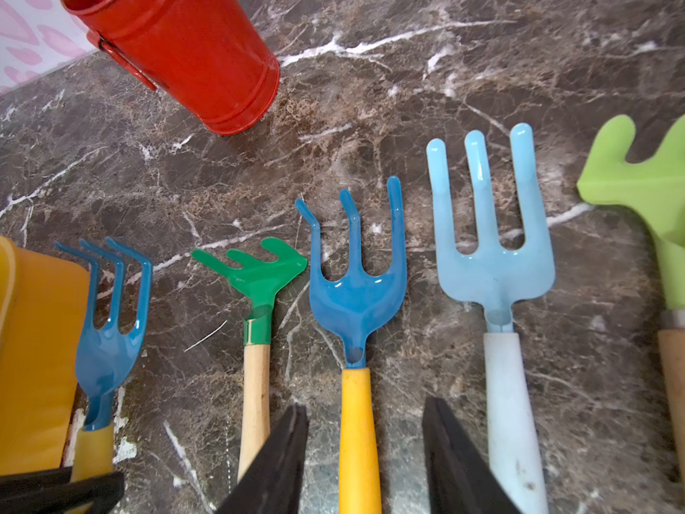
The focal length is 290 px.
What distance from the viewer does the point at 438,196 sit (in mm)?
193

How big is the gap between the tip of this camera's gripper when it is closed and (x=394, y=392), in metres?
0.096

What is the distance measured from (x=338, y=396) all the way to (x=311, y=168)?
16.5 cm

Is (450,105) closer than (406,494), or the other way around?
(406,494)

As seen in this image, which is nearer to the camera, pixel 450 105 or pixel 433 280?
pixel 433 280

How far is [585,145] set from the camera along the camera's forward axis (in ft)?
0.565

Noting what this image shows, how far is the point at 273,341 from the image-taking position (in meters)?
0.220

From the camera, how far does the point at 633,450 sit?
0.447ft

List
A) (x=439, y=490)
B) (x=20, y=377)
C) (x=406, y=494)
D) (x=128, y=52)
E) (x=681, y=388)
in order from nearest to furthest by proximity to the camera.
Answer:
(x=439, y=490)
(x=681, y=388)
(x=406, y=494)
(x=128, y=52)
(x=20, y=377)

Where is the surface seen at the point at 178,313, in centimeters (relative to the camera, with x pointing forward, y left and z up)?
(25.7, 14.1, -4.6)

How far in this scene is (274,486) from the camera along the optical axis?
7.0cm

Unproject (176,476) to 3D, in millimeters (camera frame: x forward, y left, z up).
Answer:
(224, 125, -156)

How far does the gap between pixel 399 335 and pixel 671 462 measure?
14.2 cm

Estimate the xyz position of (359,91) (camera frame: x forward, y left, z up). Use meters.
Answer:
(0.240, -0.015, 0.129)

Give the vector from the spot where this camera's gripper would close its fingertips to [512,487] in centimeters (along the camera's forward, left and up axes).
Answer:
(3.8, -7.1, -5.1)

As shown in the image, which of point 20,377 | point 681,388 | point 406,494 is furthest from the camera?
point 20,377

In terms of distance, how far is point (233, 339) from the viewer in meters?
0.232

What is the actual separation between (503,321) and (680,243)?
9.2 cm

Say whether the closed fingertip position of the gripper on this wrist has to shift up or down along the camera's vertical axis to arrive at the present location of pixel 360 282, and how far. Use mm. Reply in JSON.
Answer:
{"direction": "up", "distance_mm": 35}

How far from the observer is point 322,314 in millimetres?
199

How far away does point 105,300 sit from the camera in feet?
0.961

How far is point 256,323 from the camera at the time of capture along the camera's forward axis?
20.8 cm

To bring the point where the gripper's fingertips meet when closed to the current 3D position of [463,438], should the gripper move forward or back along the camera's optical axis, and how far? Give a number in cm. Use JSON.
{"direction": "back", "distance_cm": 1.9}

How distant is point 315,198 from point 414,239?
0.087 m

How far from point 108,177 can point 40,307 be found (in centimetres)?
14.9

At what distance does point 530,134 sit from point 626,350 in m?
0.125

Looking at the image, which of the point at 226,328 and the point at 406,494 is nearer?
the point at 406,494
